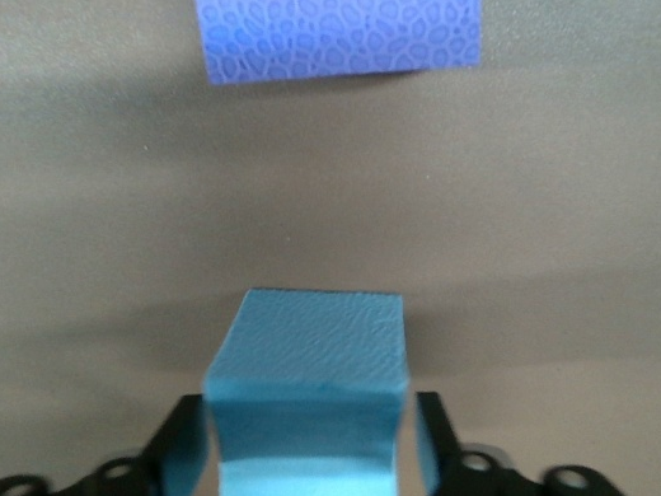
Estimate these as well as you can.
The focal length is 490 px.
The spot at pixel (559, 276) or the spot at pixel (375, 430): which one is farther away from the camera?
The spot at pixel (559, 276).

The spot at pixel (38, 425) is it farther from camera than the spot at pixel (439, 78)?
Yes.

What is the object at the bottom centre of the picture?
It is a light blue block with a slightly textured surface.

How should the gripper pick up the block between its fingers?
Close gently on its two sides.

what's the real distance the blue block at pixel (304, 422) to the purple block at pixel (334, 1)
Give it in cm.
10.7 cm.

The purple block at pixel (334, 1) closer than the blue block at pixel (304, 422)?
Yes.

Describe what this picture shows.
Two black gripper fingers are on either side of a light blue block above a plain greyish surface, with a patterned blue-purple object at the top edge.

